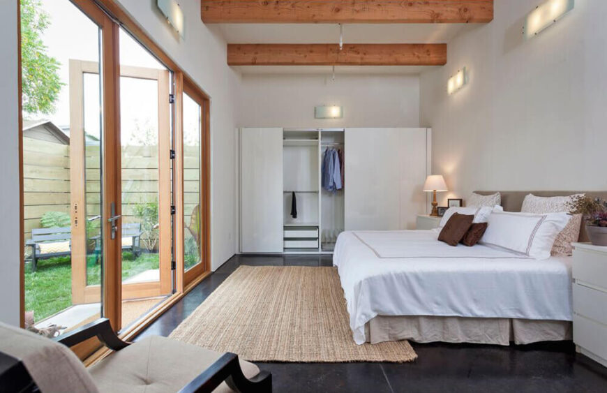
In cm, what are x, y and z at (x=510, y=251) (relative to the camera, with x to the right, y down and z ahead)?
(165, 44, 239)

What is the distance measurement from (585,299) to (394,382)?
51.5 inches

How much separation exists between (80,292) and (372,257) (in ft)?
6.34

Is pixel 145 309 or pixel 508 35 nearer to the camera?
pixel 145 309

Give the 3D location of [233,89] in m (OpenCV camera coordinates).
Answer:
(-1.18, -1.79, 5.02)

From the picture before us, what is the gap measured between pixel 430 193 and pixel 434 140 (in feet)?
2.87

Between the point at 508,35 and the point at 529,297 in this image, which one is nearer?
the point at 529,297

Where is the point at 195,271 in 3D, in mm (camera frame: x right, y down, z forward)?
(-1273, 890, 3533)

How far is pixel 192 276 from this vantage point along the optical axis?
345 centimetres

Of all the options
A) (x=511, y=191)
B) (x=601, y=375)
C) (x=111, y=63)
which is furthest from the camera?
(x=511, y=191)

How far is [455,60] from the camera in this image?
4379 mm

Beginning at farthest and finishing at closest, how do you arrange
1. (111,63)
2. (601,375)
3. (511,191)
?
1. (511,191)
2. (111,63)
3. (601,375)

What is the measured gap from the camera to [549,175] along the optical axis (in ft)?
8.80

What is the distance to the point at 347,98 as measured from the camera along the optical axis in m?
5.57

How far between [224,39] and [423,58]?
3075 mm

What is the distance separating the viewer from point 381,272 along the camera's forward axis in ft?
6.57

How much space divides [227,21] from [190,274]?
3.03 meters

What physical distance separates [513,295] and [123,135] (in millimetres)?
3147

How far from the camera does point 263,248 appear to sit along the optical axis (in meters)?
5.05

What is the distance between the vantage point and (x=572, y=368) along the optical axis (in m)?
1.77

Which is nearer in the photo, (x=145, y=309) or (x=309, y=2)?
(x=145, y=309)

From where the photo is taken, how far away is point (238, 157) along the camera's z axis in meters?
5.09

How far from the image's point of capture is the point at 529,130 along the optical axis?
9.61ft
